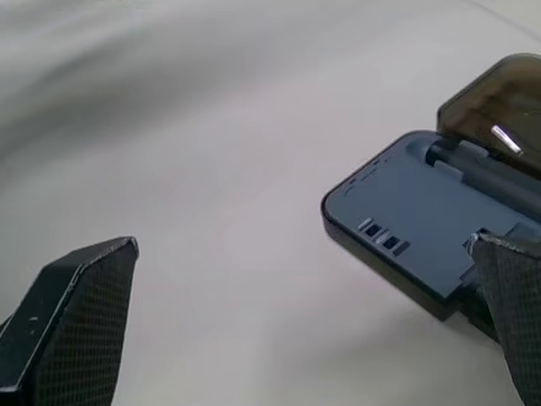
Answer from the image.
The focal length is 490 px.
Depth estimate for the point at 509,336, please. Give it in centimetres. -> Seen from the camera, the point at 509,336 lies at a depth of 9.0 centimetres.
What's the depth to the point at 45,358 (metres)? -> In camera coordinates, the point at 45,358 has a depth of 0.059 metres.
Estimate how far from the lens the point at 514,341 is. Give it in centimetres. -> From where the picture was taken, the point at 514,341 is about 8.9 centimetres away.
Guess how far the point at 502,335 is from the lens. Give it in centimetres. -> The point at 502,335 is at a depth of 9.4 centimetres.
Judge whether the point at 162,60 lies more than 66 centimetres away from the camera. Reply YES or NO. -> NO
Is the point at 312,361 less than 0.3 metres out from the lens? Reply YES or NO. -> YES
